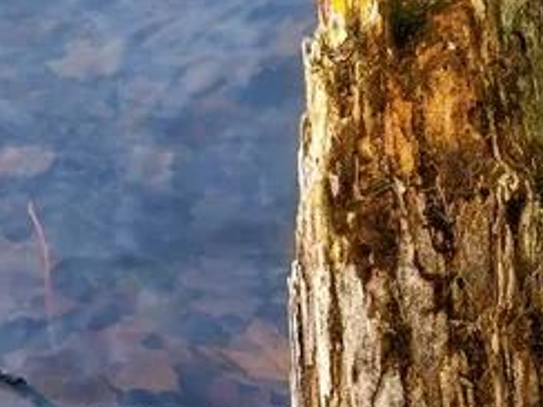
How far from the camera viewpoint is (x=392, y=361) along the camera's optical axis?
6.58ft

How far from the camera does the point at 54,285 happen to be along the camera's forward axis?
4.18 meters

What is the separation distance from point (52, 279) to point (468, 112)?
93.8 inches

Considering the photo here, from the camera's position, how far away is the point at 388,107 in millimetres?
2040

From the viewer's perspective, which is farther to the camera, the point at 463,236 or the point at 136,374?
the point at 136,374

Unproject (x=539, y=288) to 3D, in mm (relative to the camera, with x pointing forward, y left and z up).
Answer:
(2037, -380, -120)

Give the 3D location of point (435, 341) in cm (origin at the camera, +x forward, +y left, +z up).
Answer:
(201, -23, -19)

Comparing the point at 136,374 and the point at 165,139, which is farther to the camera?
the point at 165,139

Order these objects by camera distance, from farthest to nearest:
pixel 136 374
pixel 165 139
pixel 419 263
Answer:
pixel 165 139 > pixel 136 374 > pixel 419 263

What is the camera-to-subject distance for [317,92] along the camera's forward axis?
6.83 ft

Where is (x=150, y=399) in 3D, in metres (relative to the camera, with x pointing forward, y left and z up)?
(3.90, 0.33, -0.54)

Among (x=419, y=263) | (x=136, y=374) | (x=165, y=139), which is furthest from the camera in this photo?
(x=165, y=139)

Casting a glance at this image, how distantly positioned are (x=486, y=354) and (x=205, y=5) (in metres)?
3.30

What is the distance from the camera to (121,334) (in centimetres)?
407

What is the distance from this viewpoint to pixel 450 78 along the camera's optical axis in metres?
2.04

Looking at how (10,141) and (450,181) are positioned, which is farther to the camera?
(10,141)

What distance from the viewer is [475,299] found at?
2009 mm

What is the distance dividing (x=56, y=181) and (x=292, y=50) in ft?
3.32

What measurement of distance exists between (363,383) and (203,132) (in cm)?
275

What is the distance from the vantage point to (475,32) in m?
2.06

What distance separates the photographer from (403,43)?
207cm

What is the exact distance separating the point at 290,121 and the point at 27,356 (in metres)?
1.29

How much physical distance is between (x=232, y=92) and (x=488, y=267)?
2.93 meters
